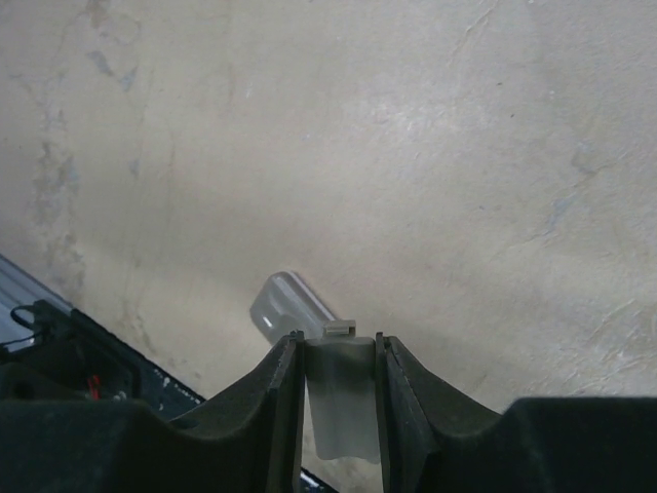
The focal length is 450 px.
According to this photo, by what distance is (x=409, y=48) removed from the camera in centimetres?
23.0

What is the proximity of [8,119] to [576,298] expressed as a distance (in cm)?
58.6

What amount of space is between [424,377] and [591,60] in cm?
16.6

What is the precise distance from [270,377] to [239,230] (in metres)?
0.238

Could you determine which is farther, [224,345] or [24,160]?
[24,160]

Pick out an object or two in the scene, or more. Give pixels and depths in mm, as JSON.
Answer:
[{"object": "grey cover strip", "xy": [344, 406], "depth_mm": 154}]

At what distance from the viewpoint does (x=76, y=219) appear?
1.515 ft

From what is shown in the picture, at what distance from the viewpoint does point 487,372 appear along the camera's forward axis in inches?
9.30

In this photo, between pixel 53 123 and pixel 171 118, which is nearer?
pixel 171 118

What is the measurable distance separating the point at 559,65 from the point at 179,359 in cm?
36.5

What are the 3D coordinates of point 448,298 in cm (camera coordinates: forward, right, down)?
(24.1, 6.6, 2.8)

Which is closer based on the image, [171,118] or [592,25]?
[592,25]

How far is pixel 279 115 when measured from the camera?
286 millimetres

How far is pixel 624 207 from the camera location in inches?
7.32

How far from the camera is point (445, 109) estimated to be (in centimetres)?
22.4

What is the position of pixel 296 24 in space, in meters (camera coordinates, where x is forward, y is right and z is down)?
(0.267, -0.019, -0.132)

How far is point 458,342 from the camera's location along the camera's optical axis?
243mm

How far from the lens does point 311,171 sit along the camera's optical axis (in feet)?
0.917
